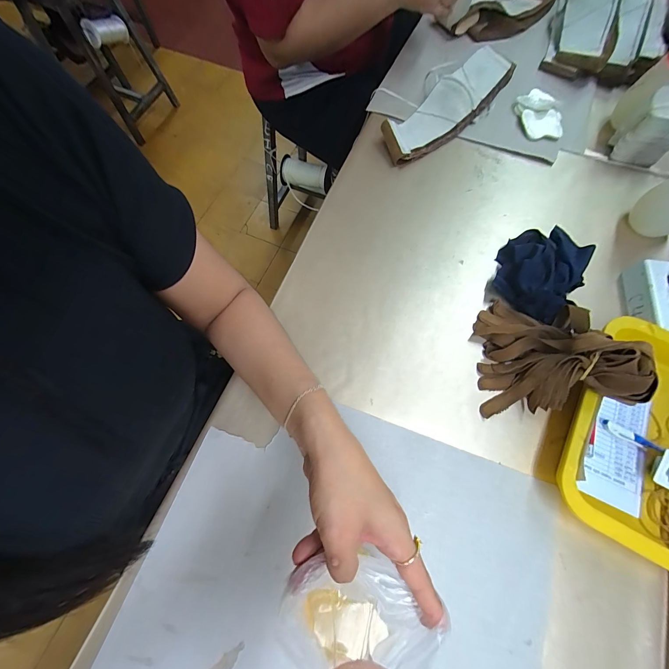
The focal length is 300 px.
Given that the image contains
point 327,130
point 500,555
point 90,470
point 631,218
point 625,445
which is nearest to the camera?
point 90,470

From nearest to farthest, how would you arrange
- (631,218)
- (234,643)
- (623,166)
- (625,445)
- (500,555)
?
(234,643) < (500,555) < (625,445) < (631,218) < (623,166)

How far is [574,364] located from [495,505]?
17.9 centimetres

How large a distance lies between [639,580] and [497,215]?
481 millimetres

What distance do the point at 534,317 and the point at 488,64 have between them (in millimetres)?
516

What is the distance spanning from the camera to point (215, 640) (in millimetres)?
281

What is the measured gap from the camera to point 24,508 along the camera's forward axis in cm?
15.8

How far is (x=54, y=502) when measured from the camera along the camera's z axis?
17.1 centimetres

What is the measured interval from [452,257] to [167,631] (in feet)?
1.81

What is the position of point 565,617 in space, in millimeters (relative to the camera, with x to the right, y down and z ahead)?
(232, 285, 297)

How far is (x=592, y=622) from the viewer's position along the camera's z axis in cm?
29.6

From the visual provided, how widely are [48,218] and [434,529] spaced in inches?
16.02

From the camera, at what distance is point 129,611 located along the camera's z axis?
0.943ft

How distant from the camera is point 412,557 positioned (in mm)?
198

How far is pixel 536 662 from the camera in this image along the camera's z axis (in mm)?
284

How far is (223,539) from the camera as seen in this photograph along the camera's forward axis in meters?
0.31

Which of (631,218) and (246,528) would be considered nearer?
(246,528)

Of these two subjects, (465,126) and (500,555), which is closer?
(500,555)

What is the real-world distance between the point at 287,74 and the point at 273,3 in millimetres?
149

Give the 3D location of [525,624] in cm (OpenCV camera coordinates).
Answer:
(19.0, 28.9, 29.4)

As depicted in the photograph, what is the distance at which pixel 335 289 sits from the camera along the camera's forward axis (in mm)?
435

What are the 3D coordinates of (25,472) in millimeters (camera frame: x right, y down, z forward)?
(-165, 73, 156)

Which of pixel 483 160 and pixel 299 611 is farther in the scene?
pixel 483 160
